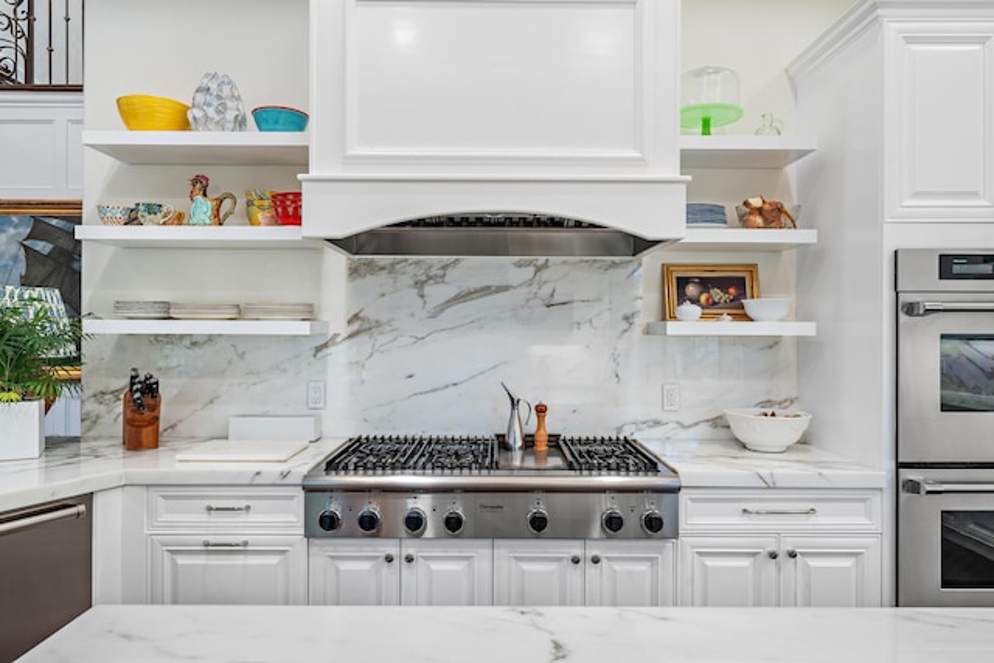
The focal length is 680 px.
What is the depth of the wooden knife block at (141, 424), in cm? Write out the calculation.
Edge pixels: (129, 393), (129, 451)
Actual size ≈ 21.3 cm
Size in the image = 451 − 393 = 58 px
Depth = focal length × actual size ÷ size in the image = 680 × 21.3 ÷ 58 = 249.7 cm
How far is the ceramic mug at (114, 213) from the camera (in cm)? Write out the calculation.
Edge pixels: (97, 210), (135, 211)
Actual size ≈ 14.0 cm
Size in the image = √((135 − 97)² + (211 − 210)²) = 38 px
Depth = focal length × actual size ÷ size in the image = 680 × 14.0 ÷ 38 = 250.5 cm
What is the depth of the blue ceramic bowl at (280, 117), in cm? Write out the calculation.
Edge pixels: (253, 118), (309, 118)
Actual size ≈ 20.3 cm
Size in the image = 309 − 253 = 56 px
Depth = focal length × actual size ÷ size in the image = 680 × 20.3 ÷ 56 = 246.5 cm
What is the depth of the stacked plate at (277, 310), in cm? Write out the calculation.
Edge pixels: (240, 311), (314, 312)
Actual size ≈ 28.4 cm
Size in the image = √((314 − 240)² + (312 − 311)²) = 74 px
Depth = focal length × actual size ÷ size in the image = 680 × 28.4 ÷ 74 = 261.0 cm
